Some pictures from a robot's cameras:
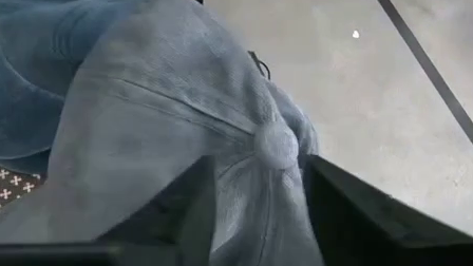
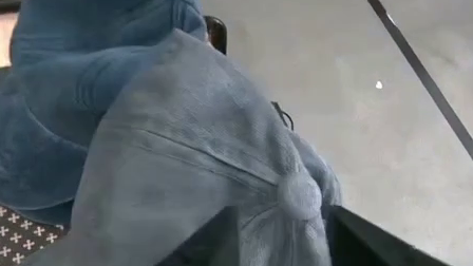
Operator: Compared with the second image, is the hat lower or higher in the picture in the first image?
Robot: higher
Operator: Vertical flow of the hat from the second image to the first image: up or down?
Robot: up
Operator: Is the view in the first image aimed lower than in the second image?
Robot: yes
